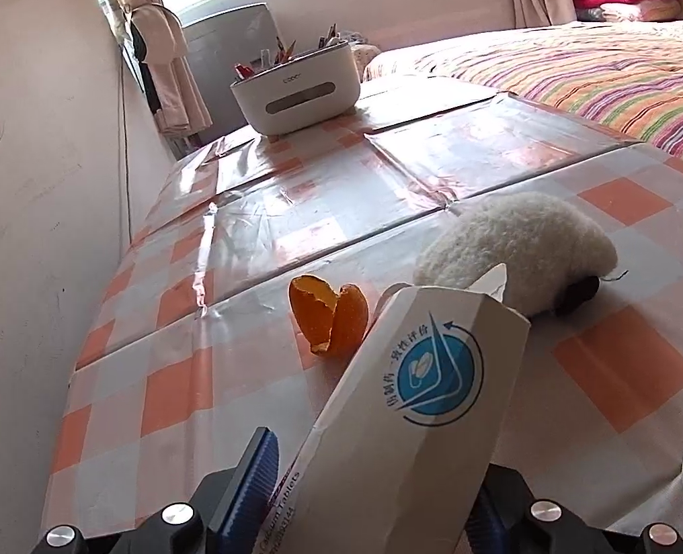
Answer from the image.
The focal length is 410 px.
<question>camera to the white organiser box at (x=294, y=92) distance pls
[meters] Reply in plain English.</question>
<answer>Approximately 0.601 m.</answer>
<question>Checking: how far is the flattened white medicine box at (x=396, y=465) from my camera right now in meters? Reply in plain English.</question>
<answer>The camera is 0.082 m from the flattened white medicine box at (x=396, y=465).</answer>
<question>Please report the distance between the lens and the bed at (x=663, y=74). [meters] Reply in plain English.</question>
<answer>About 0.467 m.</answer>
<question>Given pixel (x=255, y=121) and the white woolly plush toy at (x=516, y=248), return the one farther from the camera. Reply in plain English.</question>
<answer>Pixel (x=255, y=121) is more distant.</answer>
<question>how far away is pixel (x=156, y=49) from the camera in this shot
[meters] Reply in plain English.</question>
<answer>Depth: 1.188 m.</answer>
